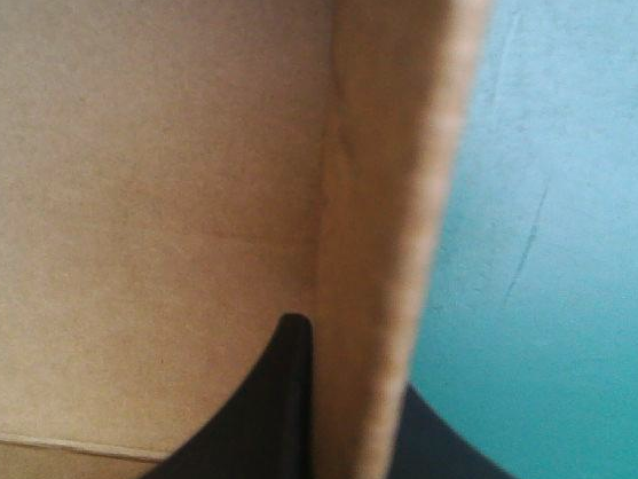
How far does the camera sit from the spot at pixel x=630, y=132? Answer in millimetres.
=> 171 mm
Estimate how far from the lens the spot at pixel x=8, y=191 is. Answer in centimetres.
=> 17.2 cm
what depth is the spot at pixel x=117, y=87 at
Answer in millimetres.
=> 161 mm
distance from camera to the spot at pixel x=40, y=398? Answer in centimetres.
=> 19.3 cm
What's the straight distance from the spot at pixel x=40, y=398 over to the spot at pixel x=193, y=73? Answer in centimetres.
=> 12.0 cm
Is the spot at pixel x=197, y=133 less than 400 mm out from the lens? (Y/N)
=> Y
